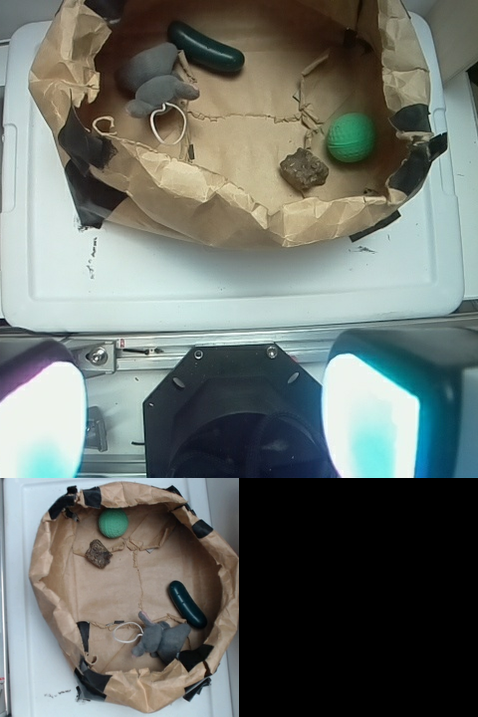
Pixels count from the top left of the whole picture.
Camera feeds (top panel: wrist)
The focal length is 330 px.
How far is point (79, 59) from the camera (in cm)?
20.5
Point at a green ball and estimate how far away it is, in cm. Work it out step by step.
Position in the image: (352, 138)
Edge pixels: (350, 113), (350, 163)
Size in pixels = 163 − 113 = 50 px
True size ≈ 4.2 cm
Depth = focal length × true size / size in pixels = 330 × 4.2 / 50 = 27.7 cm
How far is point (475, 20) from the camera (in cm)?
23.7
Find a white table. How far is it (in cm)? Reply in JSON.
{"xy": [228, 274], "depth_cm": 28.8}
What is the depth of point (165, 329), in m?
0.287
